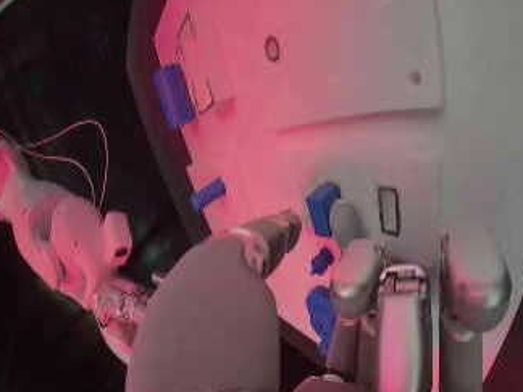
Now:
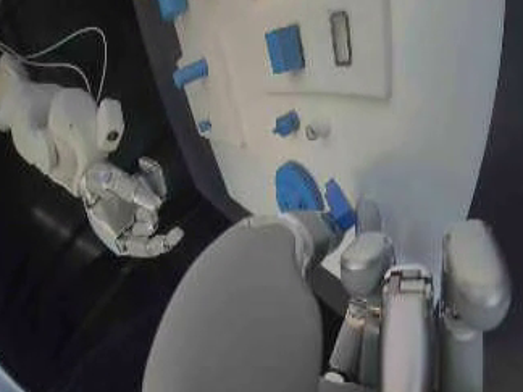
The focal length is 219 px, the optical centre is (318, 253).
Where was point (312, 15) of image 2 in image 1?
[354, 179]
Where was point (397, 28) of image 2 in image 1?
[448, 207]
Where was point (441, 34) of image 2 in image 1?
[490, 217]
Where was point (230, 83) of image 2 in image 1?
[252, 210]
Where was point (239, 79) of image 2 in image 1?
[264, 210]
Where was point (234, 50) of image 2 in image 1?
[258, 183]
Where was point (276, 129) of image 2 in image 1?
[315, 276]
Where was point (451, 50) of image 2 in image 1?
[497, 231]
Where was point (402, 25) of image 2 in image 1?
[453, 205]
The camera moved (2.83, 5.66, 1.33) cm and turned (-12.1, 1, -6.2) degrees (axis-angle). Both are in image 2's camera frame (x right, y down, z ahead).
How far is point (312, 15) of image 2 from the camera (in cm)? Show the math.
Match in image 1: (354, 179)
Lens distortion: too large to triangulate
Depth ≈ 10.2 cm
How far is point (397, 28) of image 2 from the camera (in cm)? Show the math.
Match in image 1: (448, 207)
Lens distortion: too large to triangulate
Depth ≈ 8.1 cm
